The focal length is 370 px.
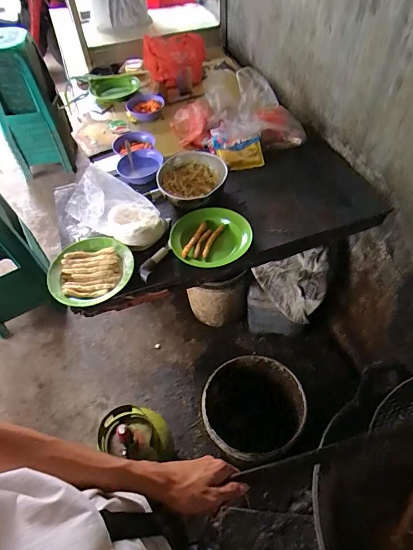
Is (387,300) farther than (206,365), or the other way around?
(206,365)

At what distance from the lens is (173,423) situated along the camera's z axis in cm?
148.7

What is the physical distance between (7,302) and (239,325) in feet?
3.279

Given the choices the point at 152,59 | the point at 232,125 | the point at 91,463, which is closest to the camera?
the point at 91,463

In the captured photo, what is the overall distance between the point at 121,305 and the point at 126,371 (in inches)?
30.10

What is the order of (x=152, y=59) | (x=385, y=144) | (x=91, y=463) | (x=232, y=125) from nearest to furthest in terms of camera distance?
(x=91, y=463) → (x=385, y=144) → (x=232, y=125) → (x=152, y=59)

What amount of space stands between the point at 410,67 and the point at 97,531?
105.6 centimetres

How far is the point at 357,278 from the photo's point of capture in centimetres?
133.0

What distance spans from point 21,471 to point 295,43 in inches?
56.95

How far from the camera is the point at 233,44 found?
174.1 centimetres

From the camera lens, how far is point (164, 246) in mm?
1002

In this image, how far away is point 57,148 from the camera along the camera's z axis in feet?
7.760

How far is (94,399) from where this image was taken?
1.508 metres

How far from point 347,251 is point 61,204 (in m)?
0.975

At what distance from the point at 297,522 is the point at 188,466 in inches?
15.94

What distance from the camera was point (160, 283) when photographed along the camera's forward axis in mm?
926

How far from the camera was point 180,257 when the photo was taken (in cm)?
95.3

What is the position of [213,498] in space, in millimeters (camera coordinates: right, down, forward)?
(9, 297, 485)

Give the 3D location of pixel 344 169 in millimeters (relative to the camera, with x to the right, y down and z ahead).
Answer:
(453, -347, 1201)

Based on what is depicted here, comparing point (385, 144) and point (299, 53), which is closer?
point (385, 144)

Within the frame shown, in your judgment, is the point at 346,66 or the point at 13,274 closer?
the point at 346,66

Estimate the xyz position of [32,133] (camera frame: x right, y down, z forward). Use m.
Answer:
(-1.091, -0.891, 2.294)

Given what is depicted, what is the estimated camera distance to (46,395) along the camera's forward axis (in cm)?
154.9
